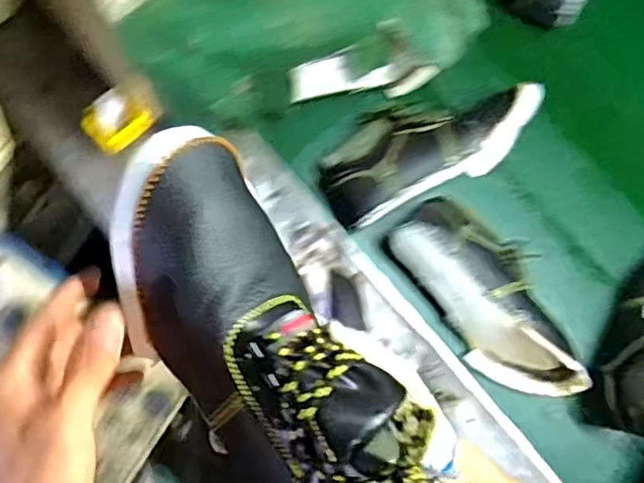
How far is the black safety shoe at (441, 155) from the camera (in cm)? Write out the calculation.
Opposite edges: (318, 189), (545, 93)
True size parallel to the image plane ≈ 33.5 cm
Size in pixels = √((545 - 318)² + (189 - 93)²) = 246 px
Focal length ≈ 620 px
Distance = focal length · true size / size in pixels = 620 · 33.5 / 246 = 84.4 cm
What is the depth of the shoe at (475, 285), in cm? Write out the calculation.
Opposite edges: (420, 203), (558, 398)
True size parallel to the image plane ≈ 31.5 cm
Size in pixels = √((558 - 420)² + (398 - 203)²) = 239 px
Distance = focal length · true size / size in pixels = 620 · 31.5 / 239 = 81.7 cm
